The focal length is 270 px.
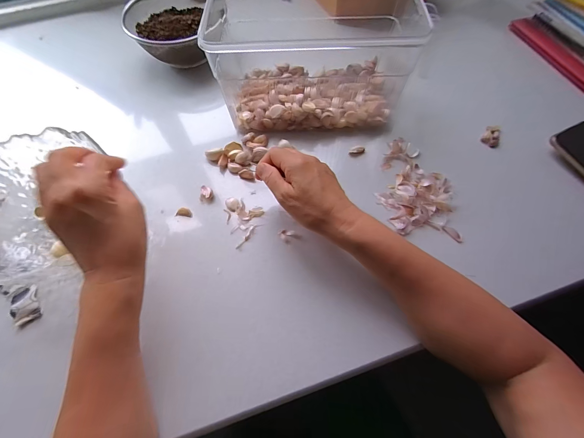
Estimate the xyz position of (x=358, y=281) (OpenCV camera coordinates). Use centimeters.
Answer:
(8.1, 7.6, 33.1)

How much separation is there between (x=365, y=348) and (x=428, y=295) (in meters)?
0.094

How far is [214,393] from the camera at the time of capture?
0.924ft

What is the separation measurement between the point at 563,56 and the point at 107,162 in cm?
77.7

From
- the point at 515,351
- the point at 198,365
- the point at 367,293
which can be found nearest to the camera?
the point at 515,351

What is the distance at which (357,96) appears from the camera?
0.440 m

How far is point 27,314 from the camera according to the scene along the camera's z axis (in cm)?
32.0

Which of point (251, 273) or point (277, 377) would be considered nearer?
point (277, 377)

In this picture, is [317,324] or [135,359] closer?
[135,359]

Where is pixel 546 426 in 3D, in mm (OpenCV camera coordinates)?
(203, 166, 215)

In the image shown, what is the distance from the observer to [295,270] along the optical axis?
34.0cm

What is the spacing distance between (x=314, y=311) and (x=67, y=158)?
0.983 feet

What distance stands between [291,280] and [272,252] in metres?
0.044

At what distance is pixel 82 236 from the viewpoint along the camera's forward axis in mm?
239

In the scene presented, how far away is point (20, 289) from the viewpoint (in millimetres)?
338

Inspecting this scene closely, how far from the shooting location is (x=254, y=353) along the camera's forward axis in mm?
298

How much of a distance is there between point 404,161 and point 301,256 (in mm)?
219

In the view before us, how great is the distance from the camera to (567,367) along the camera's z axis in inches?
9.62

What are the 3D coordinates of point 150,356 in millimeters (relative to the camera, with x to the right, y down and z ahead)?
(-157, 152, 298)

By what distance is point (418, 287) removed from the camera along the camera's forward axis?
0.879ft

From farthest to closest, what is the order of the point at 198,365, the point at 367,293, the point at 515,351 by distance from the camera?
the point at 367,293 > the point at 198,365 > the point at 515,351

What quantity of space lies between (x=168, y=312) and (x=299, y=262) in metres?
0.166

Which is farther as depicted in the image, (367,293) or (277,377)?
(367,293)
